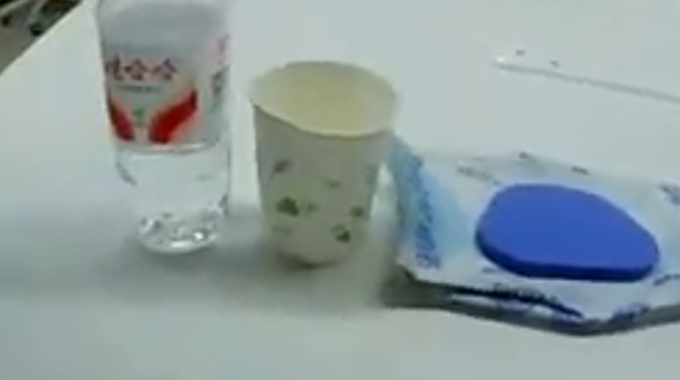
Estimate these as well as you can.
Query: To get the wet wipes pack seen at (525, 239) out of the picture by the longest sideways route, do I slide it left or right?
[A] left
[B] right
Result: A
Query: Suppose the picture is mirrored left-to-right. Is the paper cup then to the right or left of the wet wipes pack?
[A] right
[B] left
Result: A
